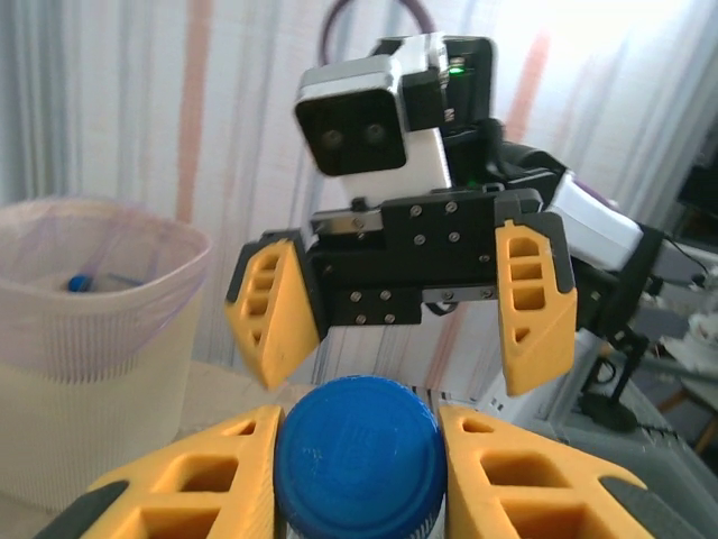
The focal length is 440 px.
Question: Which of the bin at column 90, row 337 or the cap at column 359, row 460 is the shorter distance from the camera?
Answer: Looks like the cap.

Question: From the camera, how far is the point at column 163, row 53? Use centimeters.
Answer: It's roughly 69.6 centimeters from the lens.

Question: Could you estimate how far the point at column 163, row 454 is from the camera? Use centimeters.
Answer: 7.2 centimeters from the camera.

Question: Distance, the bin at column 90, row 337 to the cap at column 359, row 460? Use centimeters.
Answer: My estimate is 40.5 centimeters.

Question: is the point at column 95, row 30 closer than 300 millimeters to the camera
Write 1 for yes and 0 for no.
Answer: 0

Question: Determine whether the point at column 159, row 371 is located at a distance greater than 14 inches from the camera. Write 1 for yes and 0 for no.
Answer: 1

